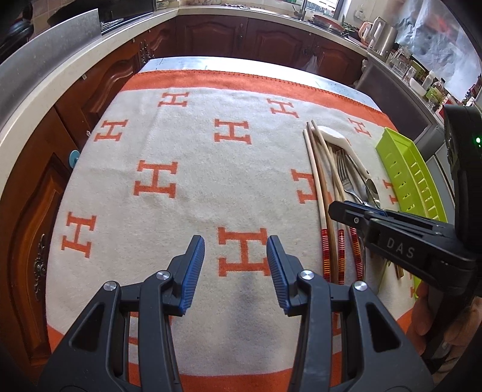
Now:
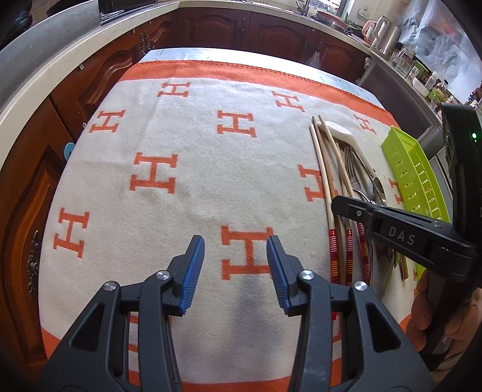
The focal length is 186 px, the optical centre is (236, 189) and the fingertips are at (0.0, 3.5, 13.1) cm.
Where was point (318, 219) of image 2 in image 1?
[310, 220]
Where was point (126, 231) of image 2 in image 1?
[130, 232]
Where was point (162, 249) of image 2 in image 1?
[164, 248]
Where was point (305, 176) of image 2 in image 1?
[297, 180]
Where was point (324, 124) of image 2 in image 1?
[316, 129]
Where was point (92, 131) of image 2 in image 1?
[96, 139]
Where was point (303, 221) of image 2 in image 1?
[295, 222]
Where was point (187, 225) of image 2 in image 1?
[186, 226]
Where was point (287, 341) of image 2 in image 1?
[281, 335]
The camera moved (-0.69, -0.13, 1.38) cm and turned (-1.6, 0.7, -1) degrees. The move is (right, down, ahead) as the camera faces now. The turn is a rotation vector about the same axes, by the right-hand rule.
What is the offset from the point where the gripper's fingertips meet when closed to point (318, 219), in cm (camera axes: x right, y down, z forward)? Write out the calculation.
In image 1: (310, 220)
Lens distortion: too large to triangulate
Depth by eye ≈ 17.0 cm
Right of the camera ≈ 8.2 cm
Down from the camera ≈ 3.0 cm
From the fingertips = (right, down, depth) - fingertips = (8.2, 3.0, 17.0) - (0.0, 3.5, 13.1) = (8.2, -0.5, 3.9) cm
Between the fingers? no
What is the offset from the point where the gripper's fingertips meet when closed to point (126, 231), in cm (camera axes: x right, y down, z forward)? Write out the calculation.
In image 1: (130, 232)
Lens distortion: too large to triangulate
Depth by eye ≈ 13.6 cm
Right of the camera ≈ -9.4 cm
Down from the camera ≈ 3.6 cm
From the fingertips = (right, down, depth) - fingertips = (-9.4, 3.6, 13.6) - (0.0, 3.5, 13.1) = (-9.4, 0.1, 0.5) cm
Between the fingers? no
